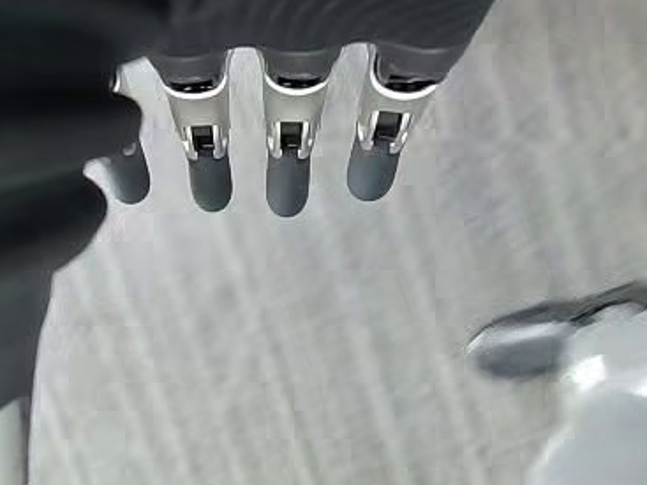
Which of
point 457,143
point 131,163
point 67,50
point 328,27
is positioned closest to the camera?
point 67,50

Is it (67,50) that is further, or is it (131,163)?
(131,163)

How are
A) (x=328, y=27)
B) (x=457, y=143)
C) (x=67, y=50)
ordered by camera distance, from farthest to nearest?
(x=457, y=143) > (x=328, y=27) > (x=67, y=50)

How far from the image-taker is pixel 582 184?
613mm

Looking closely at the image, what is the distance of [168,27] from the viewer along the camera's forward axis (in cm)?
7.5

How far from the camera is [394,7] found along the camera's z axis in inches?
3.42

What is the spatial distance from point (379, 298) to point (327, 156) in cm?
17.2

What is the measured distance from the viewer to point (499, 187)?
24.30 inches

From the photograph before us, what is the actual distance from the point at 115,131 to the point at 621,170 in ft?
2.073

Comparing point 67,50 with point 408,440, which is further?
point 408,440

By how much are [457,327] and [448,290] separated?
44 mm

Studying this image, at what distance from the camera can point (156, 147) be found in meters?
0.636

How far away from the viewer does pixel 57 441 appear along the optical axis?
70.2 centimetres

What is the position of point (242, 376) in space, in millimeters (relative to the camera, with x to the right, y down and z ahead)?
(-100, 167, 672)

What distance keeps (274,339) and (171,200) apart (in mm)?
208

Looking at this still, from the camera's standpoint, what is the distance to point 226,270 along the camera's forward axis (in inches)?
25.73

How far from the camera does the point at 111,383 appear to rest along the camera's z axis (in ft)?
2.251

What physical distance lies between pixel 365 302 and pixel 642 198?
29.0 centimetres

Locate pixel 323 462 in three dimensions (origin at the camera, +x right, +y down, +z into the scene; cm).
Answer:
(0.0, 27.3, 68.1)

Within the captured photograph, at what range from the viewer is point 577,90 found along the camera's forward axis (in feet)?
1.967

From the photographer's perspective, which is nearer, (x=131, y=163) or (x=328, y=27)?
(x=328, y=27)

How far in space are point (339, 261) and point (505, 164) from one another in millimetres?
197

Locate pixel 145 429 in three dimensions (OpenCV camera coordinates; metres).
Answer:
(-0.232, 0.246, 0.692)
